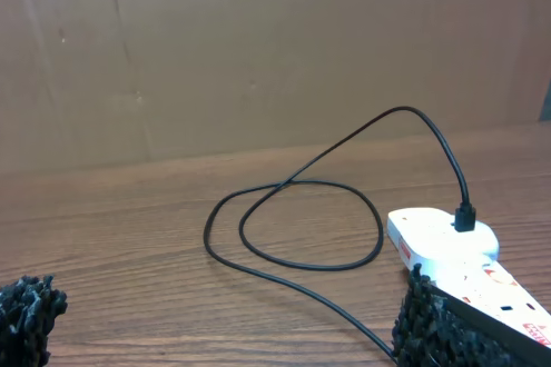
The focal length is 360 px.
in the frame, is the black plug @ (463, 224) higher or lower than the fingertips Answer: Higher.
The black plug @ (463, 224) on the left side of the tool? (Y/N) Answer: N.
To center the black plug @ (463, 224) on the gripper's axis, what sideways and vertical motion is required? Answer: Right by 0.19 meters and down by 0.09 meters.
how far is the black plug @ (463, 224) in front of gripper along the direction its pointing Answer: 0.17 meters.
